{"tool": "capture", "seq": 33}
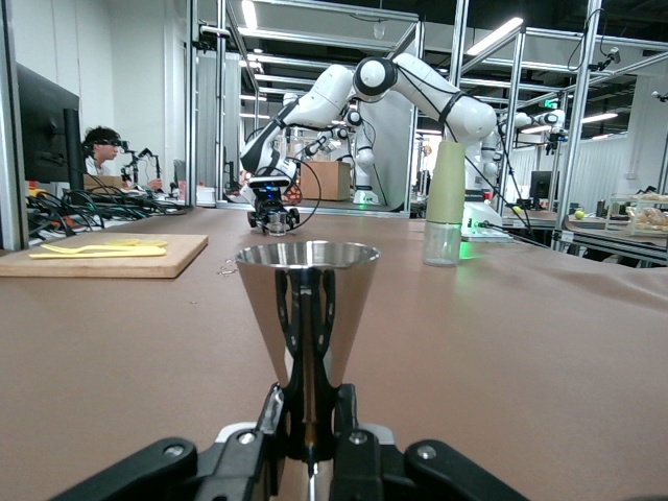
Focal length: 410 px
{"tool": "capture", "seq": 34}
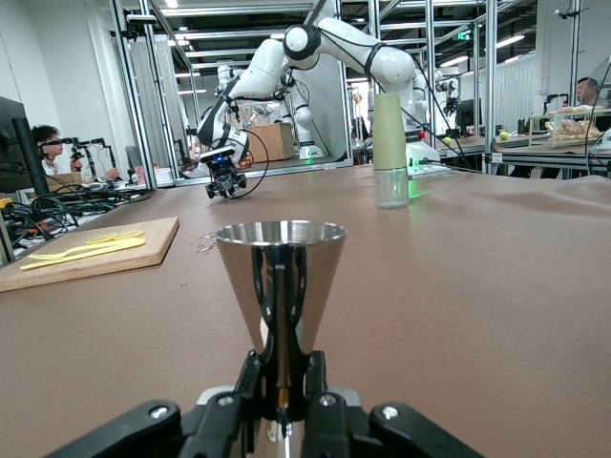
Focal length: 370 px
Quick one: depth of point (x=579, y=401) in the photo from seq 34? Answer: 8.2 inches.
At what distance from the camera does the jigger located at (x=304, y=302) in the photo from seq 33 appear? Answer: 4.5 inches.
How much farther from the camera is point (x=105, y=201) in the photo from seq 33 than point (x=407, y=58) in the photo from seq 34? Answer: 16.1 inches.
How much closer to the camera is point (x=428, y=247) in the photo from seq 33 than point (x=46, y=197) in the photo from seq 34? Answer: 15.4 inches.
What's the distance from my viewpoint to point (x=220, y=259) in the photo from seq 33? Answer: 28.2 inches.
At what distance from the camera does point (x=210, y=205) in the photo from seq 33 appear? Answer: 95.1 inches.
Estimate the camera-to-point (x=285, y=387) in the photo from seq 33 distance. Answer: 5.1 inches.
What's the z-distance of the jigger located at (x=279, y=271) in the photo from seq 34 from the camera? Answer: 4.6 inches.
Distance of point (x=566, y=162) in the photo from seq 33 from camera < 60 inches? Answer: No.
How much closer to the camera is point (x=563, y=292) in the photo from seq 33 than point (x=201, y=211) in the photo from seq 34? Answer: 15.6 inches.
